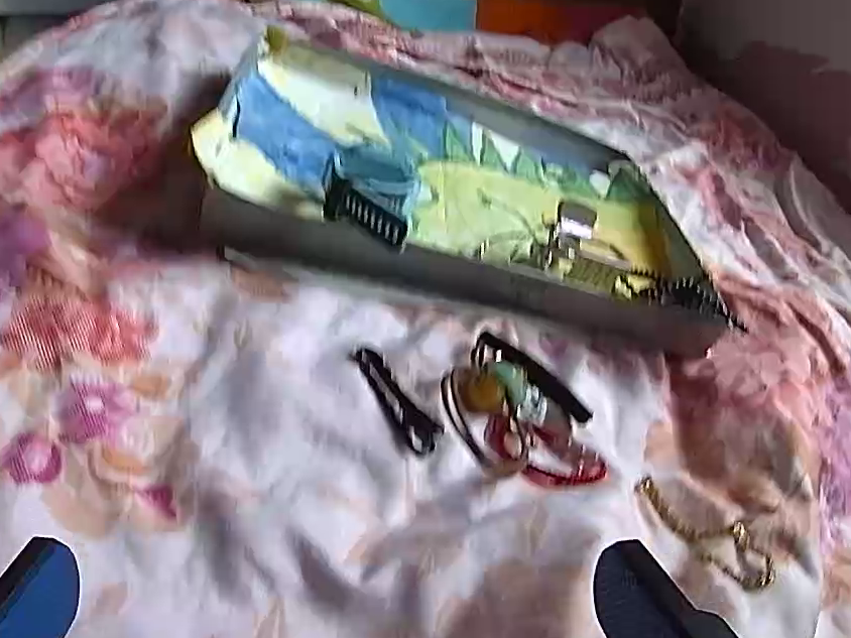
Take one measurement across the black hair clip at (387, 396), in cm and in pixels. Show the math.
Actual size ≈ 5.6 cm
Edge pixels: (352, 354), (434, 451)
Size in the image = sqrt((434 - 352)^2 + (451 - 354)^2) = 127 px
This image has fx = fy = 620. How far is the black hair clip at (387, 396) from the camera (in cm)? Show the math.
Depth = focal length * actual size / size in the image = 620 * 5.6 / 127 = 27.3 cm
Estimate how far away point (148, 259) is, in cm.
30.6
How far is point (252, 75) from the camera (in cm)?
43.8
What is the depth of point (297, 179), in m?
0.373
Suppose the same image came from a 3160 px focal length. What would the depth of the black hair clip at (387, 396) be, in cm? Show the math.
Depth = focal length * actual size / size in the image = 3160 * 5.6 / 127 = 139.3 cm
